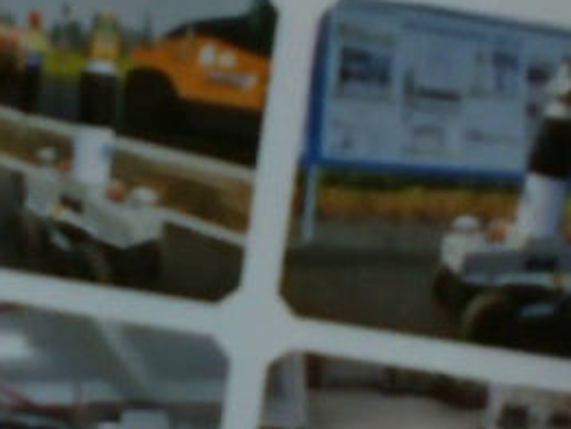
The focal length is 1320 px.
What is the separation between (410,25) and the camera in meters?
0.119

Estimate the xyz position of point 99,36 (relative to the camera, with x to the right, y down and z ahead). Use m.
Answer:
(-0.017, -0.016, 0.122)

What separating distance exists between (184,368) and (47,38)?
3.3 cm

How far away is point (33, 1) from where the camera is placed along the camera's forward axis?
0.401 ft

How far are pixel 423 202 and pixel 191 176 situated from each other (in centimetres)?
2.1

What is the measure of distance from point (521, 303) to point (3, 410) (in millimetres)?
51

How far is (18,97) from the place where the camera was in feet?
0.405

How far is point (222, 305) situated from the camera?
0.407ft

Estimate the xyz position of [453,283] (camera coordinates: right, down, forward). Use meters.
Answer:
(0.015, 0.006, 0.122)

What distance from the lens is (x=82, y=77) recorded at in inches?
4.82

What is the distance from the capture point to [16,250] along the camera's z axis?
12.6cm

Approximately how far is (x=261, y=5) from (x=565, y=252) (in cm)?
3.5

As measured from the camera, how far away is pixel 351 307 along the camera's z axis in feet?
0.403

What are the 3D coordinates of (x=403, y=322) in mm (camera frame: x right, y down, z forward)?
(11, 10, 123)

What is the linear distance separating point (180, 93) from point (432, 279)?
2.8cm

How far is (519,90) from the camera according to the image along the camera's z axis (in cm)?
11.9

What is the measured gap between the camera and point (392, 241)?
12.2 centimetres
